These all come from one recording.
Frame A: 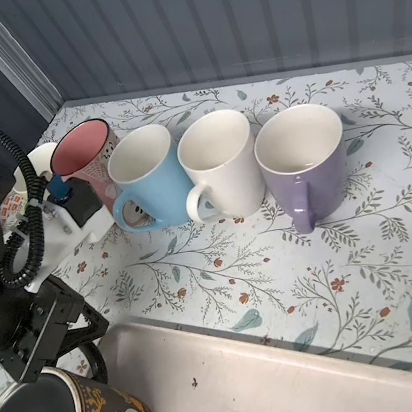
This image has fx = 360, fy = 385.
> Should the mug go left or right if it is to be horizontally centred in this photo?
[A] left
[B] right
[A] left
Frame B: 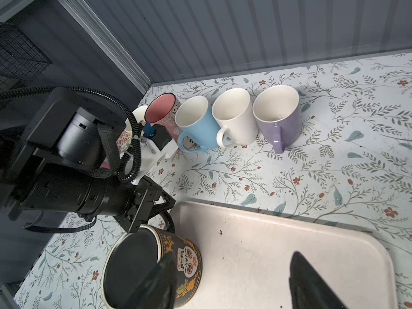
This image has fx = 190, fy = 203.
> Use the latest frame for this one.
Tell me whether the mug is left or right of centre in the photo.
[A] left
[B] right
[B] right
